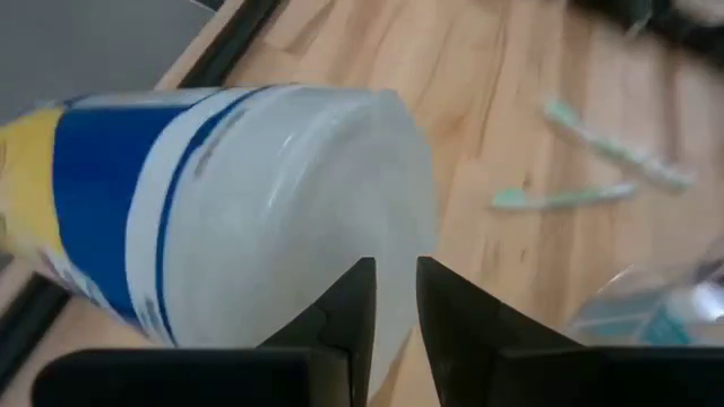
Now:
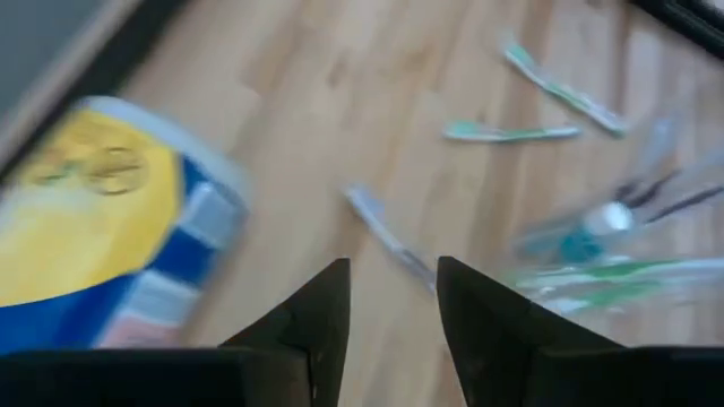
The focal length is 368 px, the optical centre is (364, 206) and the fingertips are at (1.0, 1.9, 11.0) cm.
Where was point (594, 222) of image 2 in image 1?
[680, 307]
